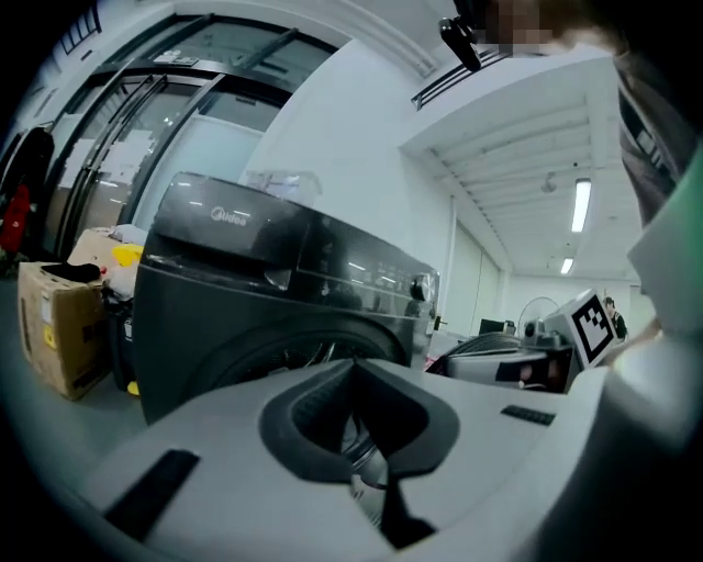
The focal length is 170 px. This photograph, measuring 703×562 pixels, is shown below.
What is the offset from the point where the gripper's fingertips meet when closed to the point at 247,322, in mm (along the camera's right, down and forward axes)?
(-136, -2, 70)

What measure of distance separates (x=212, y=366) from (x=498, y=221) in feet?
13.041

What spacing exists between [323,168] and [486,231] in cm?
334.1

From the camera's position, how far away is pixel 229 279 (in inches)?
6.66

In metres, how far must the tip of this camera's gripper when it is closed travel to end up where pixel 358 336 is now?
0.182

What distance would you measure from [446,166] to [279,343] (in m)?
2.672

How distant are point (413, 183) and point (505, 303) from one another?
15.555ft

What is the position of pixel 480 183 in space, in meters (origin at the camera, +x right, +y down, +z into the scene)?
(1.859, -1.401, 1.846)

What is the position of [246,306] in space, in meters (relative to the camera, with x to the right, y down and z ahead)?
(-0.128, 0.032, 0.179)

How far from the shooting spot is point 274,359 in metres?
0.217

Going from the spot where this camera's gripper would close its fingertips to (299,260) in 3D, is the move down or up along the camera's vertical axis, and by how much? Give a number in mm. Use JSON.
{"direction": "up", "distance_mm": 79}

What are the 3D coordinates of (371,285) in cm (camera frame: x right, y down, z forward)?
(3.2, 1.0, 27.3)

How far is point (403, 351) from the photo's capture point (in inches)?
13.38

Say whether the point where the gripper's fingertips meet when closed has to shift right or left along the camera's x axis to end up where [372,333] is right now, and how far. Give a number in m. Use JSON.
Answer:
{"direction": "right", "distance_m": 0.031}

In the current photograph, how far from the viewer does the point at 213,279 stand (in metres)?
0.160

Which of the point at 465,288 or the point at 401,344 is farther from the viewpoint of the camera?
the point at 465,288

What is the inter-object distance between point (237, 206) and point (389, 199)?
4.947 ft

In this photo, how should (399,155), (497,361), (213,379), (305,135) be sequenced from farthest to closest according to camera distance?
(399,155) > (305,135) > (213,379) > (497,361)

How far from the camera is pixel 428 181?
1.760 meters

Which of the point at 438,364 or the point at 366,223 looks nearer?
the point at 438,364

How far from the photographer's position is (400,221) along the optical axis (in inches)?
59.73

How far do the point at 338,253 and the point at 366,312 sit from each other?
0.350ft

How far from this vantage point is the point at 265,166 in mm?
893

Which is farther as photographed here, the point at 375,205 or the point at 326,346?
the point at 375,205

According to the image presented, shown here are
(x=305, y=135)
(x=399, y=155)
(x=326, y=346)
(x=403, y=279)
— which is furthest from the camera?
(x=399, y=155)

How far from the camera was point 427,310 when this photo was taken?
383mm

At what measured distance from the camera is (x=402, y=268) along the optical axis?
0.319 m
